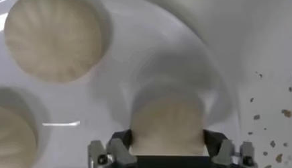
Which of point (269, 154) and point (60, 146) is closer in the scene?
point (60, 146)

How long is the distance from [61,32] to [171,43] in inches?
4.08

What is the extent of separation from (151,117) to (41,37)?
0.420 feet

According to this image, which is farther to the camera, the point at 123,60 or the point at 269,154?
the point at 269,154

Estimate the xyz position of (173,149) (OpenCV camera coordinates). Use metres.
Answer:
(0.027, 0.066, 0.221)

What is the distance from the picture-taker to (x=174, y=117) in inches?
8.93

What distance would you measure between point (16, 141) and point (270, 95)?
280 mm

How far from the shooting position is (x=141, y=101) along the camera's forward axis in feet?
0.771

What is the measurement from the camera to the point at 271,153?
0.258m

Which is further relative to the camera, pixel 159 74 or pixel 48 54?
pixel 159 74

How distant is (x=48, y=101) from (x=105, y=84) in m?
0.058

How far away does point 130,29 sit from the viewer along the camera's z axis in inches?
8.68

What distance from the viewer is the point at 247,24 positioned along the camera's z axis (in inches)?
9.86

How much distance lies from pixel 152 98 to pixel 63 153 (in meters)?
0.107

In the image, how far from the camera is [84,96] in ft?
0.751

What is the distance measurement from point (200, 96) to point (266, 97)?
88mm

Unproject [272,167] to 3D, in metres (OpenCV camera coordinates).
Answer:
(0.154, 0.102, 0.259)

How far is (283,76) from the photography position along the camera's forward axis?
0.257 meters

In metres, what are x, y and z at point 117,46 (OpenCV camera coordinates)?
(-0.028, -0.039, 0.225)

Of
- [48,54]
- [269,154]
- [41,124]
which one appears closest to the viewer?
[48,54]

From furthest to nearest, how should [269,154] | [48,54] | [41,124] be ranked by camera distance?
[269,154]
[41,124]
[48,54]

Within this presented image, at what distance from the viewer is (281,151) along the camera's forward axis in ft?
0.852

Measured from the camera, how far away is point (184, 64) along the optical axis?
8.96 inches
